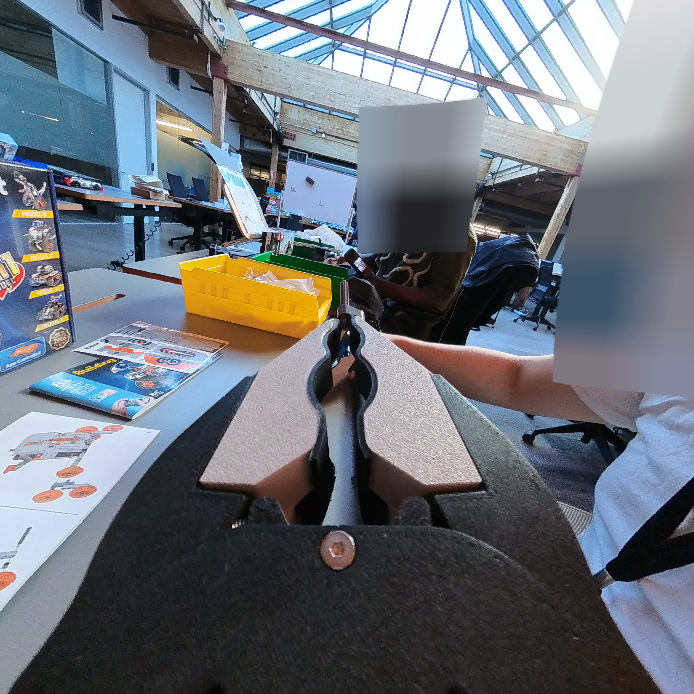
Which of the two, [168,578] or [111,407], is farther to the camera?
[111,407]

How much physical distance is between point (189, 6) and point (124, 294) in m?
6.201

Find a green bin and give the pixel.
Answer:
(300, 262)

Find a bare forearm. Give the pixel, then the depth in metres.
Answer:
[488, 372], 0.440 metres

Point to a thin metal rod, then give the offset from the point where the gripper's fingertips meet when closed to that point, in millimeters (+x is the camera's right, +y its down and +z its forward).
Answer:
(343, 294), offset (-1, -16, 15)

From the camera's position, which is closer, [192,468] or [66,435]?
[192,468]

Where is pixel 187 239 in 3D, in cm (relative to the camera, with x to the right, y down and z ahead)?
(-262.4, -177.8, 479.8)

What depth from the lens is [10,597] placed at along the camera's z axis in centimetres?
17.0

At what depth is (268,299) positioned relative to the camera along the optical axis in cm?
58.3

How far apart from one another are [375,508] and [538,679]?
9.76 inches

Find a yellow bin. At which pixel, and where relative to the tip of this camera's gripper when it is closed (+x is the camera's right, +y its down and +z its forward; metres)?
(255,296), offset (-0.182, -0.087, 0.431)

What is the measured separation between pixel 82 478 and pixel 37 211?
30.5cm

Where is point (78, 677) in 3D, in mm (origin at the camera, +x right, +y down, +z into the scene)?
(-35, 43, 38)

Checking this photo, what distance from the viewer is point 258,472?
0.067 m

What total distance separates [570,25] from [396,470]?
762.0cm

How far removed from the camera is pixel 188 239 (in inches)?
189.80

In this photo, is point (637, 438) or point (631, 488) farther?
point (637, 438)

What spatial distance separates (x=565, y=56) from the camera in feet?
16.234

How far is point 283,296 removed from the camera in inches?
22.70

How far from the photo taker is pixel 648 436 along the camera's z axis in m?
0.276

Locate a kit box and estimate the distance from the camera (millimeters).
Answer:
(30,270), 335 millimeters

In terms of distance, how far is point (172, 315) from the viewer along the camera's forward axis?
588mm
